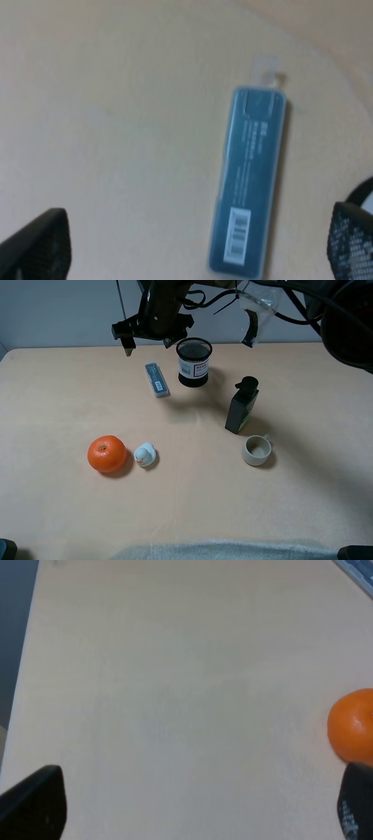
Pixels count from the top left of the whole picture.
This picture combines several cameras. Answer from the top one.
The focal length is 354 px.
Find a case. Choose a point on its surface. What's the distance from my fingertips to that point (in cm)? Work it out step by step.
Where the fingertips would meet: pixel (194, 228), depth ≈ 12.0 cm
Case: pixel (247, 212), depth ≈ 21.0 cm
Ahead = object depth − fingertip depth = 21.0 − 12.0 = 9.0 cm
Right of the fingertips ≈ 3.3 cm
Down from the fingertips ≈ 1.3 cm
Total distance = √(ahead² + right² + down²) = √(9.0² + 3.3² + 1.3²) = 9.7 cm
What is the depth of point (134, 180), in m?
0.239
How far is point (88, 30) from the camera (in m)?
0.255
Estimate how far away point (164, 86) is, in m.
0.243
